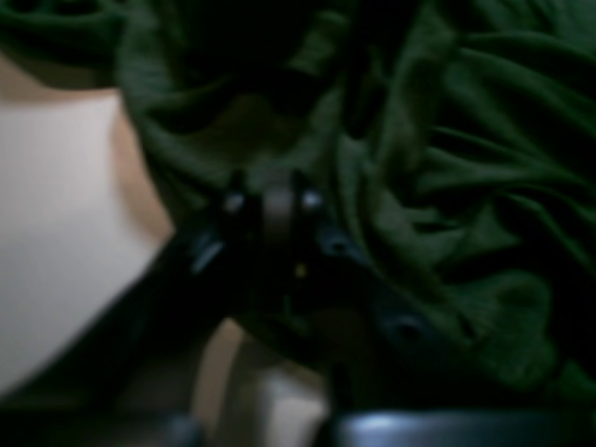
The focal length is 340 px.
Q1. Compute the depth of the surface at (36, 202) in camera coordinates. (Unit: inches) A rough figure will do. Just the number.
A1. 5

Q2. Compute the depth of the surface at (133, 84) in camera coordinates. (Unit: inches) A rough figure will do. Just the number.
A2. 5

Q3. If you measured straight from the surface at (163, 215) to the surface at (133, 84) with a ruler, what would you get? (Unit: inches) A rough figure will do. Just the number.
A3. 2

